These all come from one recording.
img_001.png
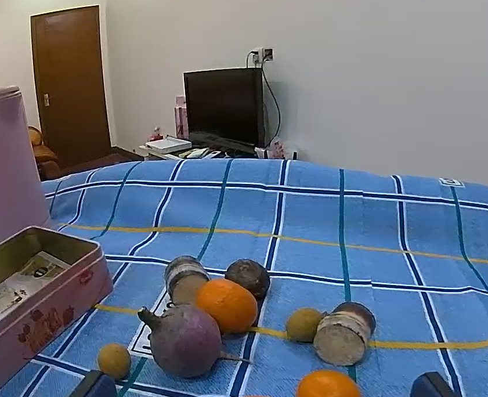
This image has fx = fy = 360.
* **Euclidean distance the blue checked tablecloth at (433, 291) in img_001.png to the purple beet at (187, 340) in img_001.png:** 235 mm.
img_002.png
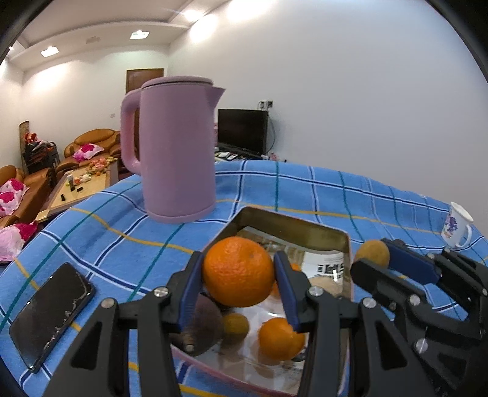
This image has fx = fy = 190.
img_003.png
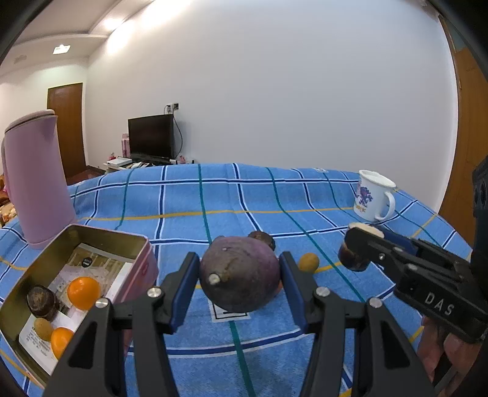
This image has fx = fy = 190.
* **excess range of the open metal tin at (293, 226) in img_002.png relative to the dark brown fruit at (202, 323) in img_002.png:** 136 mm.
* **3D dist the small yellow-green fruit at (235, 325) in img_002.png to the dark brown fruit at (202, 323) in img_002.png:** 37 mm.
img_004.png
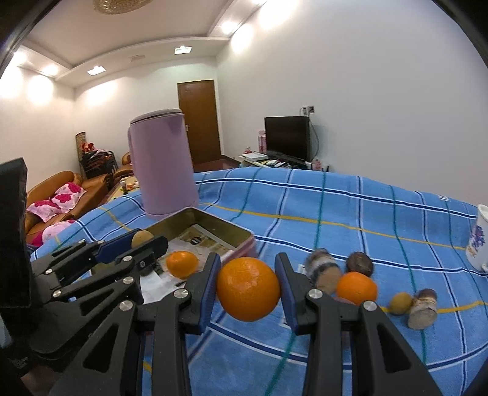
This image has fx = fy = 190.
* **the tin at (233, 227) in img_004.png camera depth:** 251 mm.
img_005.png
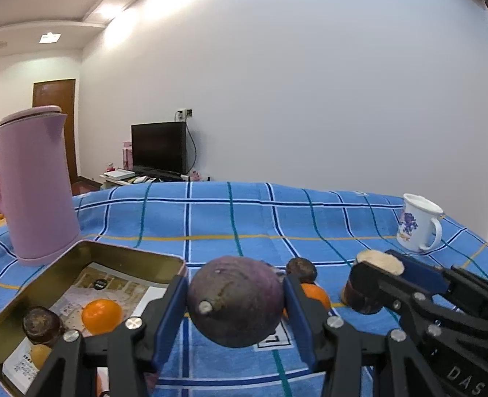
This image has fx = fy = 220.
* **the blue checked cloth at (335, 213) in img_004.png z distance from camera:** 323 mm.
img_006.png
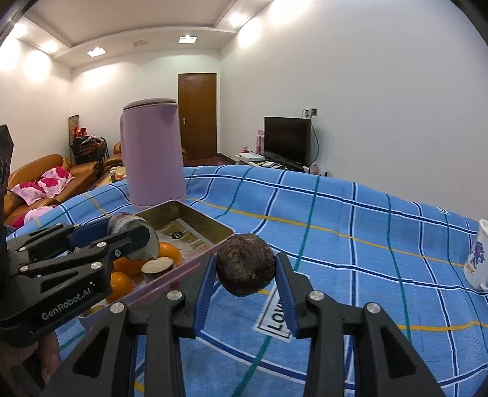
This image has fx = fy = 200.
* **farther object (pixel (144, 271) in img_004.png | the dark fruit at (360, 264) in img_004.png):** Pixel (144, 271) in img_004.png.
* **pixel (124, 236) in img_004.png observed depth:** 147 mm.
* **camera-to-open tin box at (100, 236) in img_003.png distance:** 193 mm.
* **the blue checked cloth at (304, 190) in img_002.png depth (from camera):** 367 mm.
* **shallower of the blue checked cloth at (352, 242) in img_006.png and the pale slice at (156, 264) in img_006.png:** The pale slice.
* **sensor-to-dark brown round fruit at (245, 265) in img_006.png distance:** 111 mm.
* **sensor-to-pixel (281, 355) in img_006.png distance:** 125 mm.
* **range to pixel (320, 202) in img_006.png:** 348 mm.
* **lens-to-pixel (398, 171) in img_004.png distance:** 970 mm.
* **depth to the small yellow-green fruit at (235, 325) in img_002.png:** 130 mm.
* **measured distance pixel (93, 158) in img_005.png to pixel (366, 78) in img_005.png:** 3660 mm.
